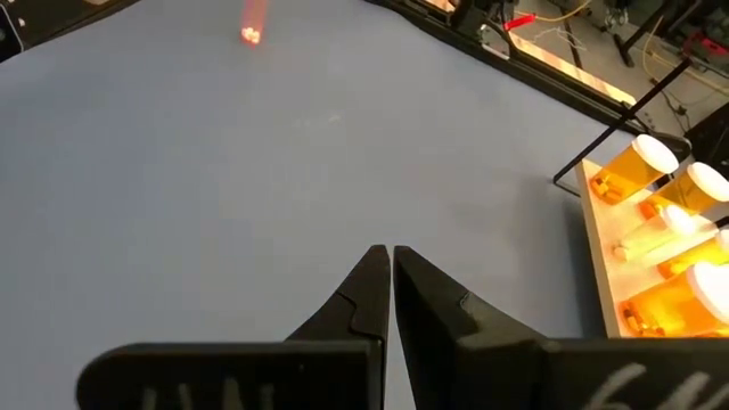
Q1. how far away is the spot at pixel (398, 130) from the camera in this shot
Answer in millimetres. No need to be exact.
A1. 412 mm

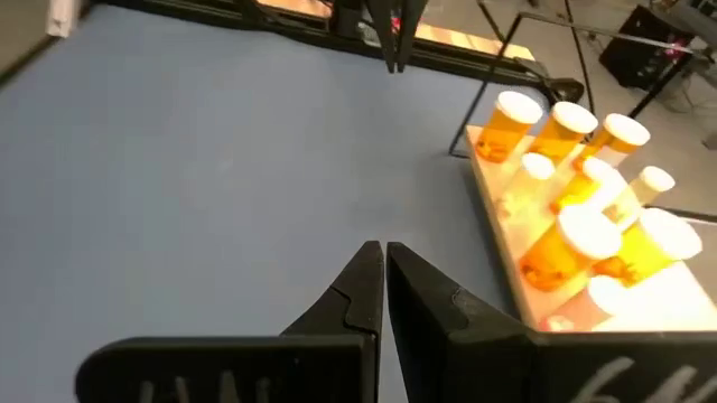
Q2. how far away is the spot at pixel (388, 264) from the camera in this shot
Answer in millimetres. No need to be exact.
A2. 93 mm

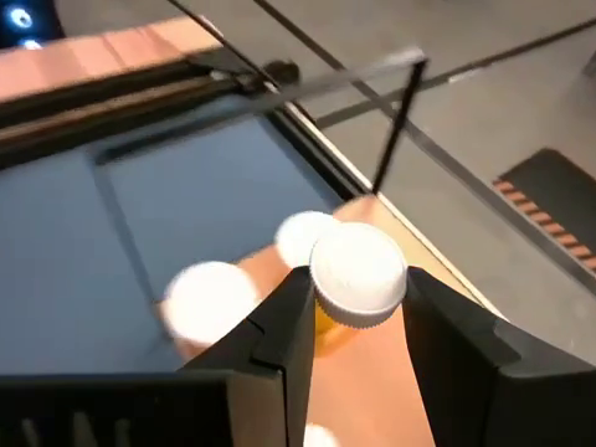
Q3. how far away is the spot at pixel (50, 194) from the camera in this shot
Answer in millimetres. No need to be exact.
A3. 375 mm

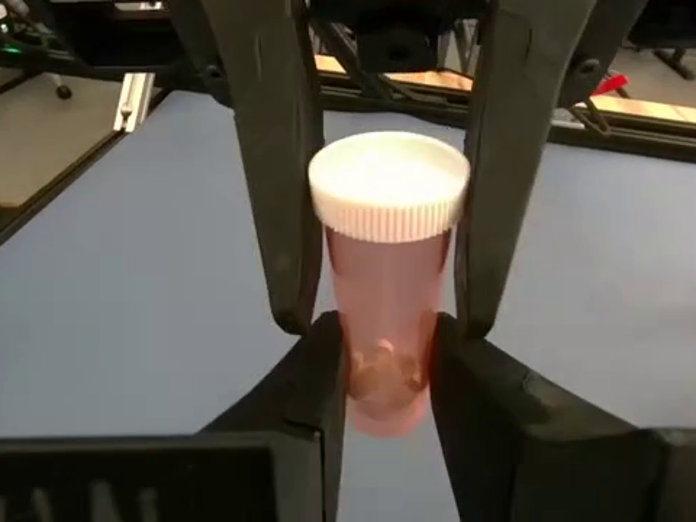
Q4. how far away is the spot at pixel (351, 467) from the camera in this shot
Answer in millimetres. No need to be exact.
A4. 212 mm

